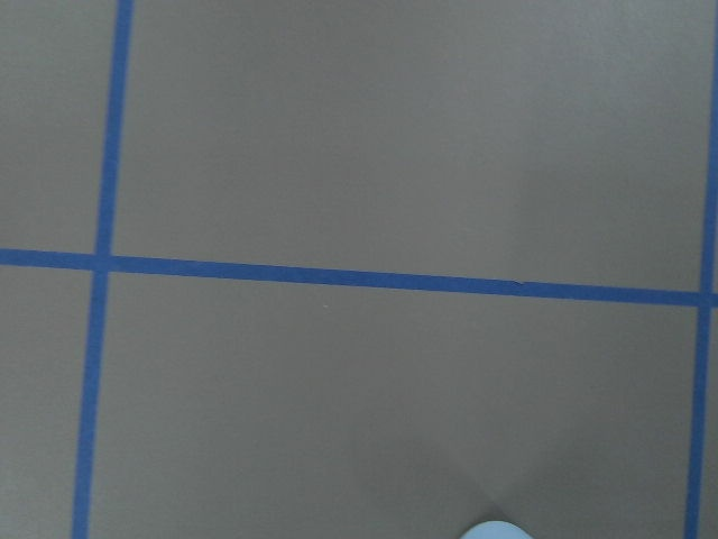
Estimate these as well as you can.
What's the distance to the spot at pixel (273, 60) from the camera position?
33.6 cm
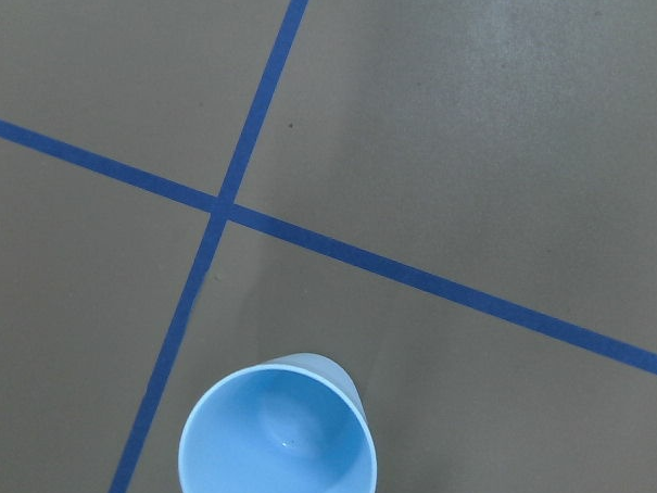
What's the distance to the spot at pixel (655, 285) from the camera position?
25.5 cm
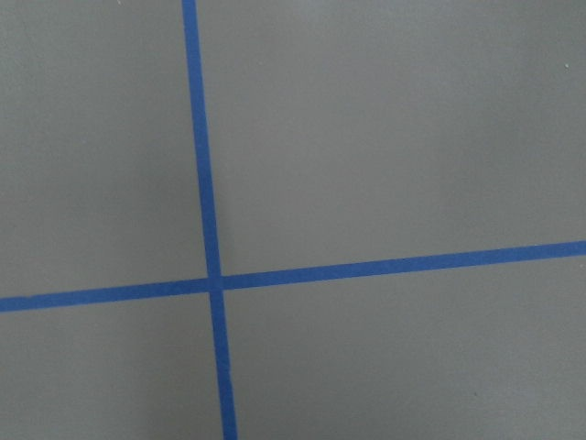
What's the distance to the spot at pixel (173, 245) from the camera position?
30.5 cm
